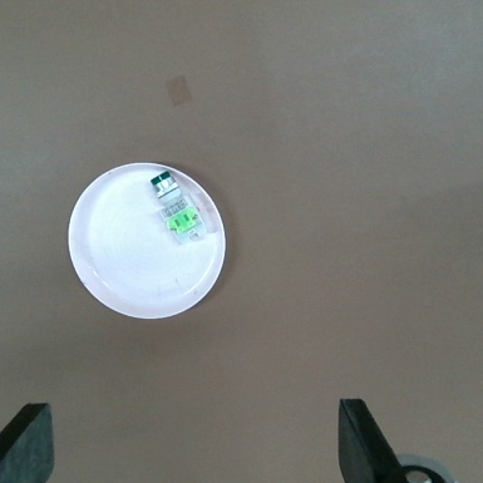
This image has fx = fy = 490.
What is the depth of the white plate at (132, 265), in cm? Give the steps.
True span ≈ 18.4 cm
Opposite edges: (69, 240), (225, 240)
Apparent span = 225 - 69 = 156 px
Distance from the camera = focal length · true span / apparent span = 490 · 18.4 / 156 = 57.8 cm
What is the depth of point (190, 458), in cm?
62.4
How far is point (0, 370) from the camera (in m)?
0.622
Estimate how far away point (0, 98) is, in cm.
56.4
